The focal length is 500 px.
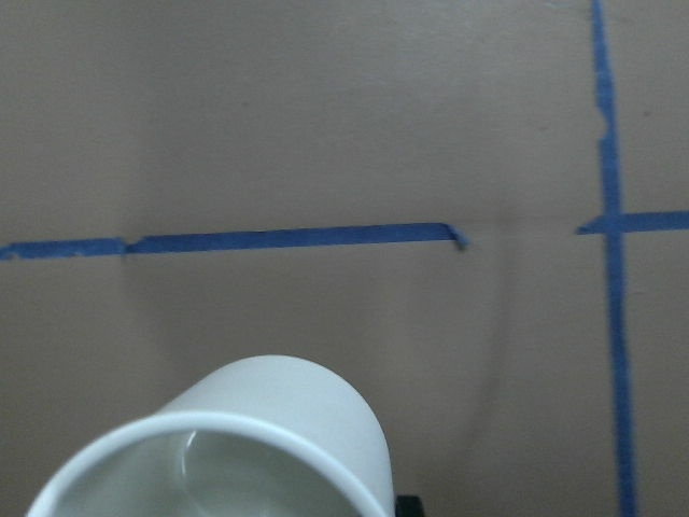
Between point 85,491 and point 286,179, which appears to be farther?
point 286,179

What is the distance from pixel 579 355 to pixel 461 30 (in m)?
0.186

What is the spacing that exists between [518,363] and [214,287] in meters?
0.171

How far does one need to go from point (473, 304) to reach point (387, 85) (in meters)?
0.127

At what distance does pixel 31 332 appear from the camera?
11.19 inches

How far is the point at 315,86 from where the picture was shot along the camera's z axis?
0.273m

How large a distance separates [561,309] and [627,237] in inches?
2.02

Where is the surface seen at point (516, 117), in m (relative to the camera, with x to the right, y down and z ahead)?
(0.091, -0.074, 0.266)

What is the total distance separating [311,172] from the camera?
0.274 metres

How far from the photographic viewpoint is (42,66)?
0.923 feet

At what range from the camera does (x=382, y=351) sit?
0.273 metres

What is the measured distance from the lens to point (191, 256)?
0.913 feet

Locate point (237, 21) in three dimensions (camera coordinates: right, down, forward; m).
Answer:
(-0.060, -0.130, 0.275)

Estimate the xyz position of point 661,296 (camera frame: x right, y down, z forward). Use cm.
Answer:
(16.8, 2.1, 26.4)

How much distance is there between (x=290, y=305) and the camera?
0.276 meters

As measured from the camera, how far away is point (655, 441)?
10.45 inches

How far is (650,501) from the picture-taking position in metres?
0.266

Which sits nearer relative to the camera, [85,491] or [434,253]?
[85,491]

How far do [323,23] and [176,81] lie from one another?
0.288 feet

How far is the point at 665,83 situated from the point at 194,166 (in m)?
0.257
